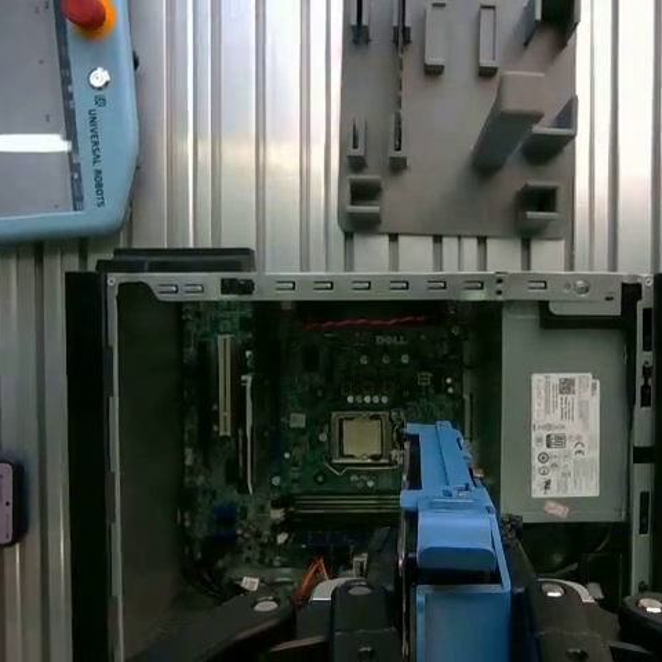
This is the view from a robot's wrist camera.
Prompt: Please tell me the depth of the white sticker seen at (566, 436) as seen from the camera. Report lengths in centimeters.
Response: About 33.8cm.

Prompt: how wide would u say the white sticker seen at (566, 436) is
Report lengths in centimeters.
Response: About 4.3cm.

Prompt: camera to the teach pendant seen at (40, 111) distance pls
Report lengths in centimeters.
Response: About 44.6cm.

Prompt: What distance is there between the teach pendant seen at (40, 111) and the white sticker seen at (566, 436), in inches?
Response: About 19.1in.

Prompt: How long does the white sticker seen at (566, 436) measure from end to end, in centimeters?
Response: About 7.8cm.

